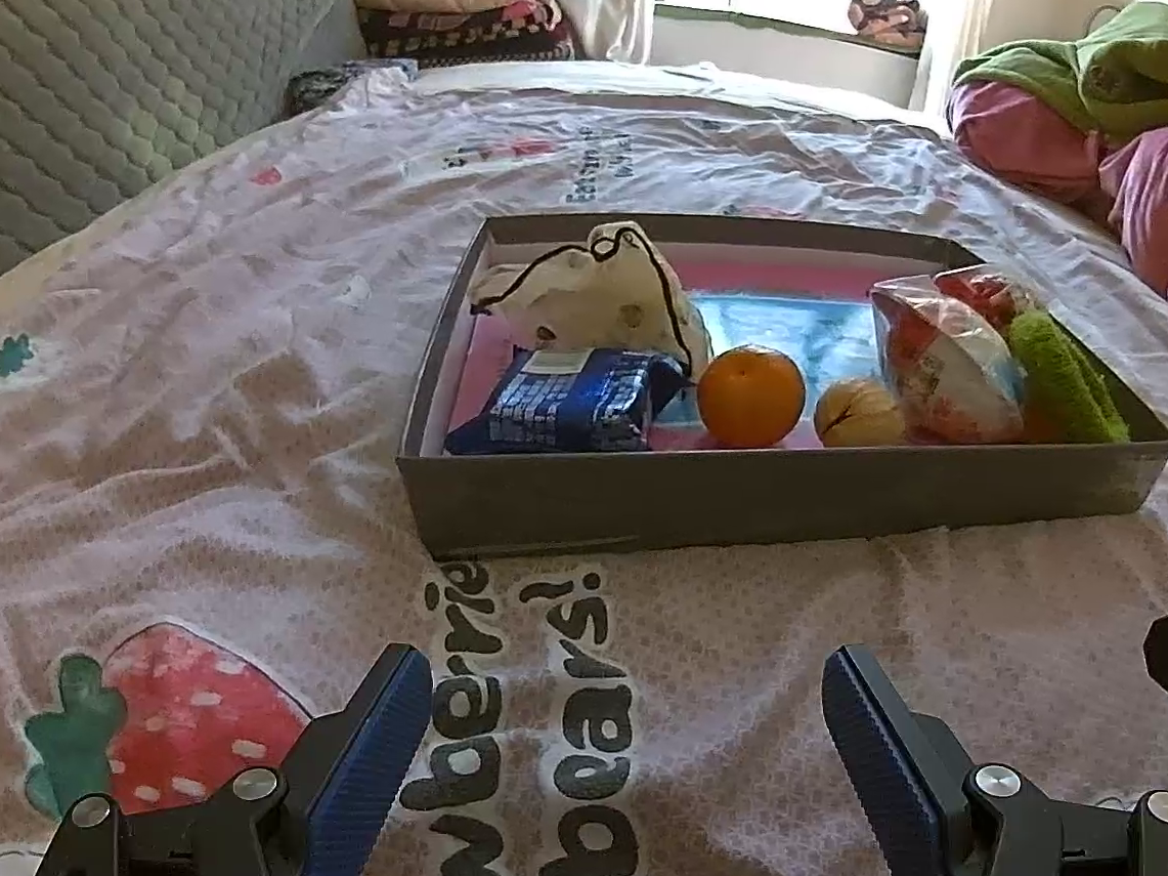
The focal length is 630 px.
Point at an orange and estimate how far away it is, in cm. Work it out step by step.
Location: (753, 390)
Opposite edges: (697, 397), (805, 397)
Size in the image = 805 − 697 = 108 px
Real size ≈ 3.8 cm
Distance = focal length × real size / size in the image = 630 × 3.8 / 108 = 22.2 cm
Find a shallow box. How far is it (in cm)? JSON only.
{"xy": [662, 497], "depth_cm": 18.1}
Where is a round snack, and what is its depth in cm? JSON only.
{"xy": [856, 414], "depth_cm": 20.2}
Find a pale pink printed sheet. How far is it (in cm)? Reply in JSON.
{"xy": [122, 539], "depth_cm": 16.6}
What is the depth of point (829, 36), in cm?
224.0
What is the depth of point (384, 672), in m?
0.099
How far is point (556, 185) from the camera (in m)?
0.465
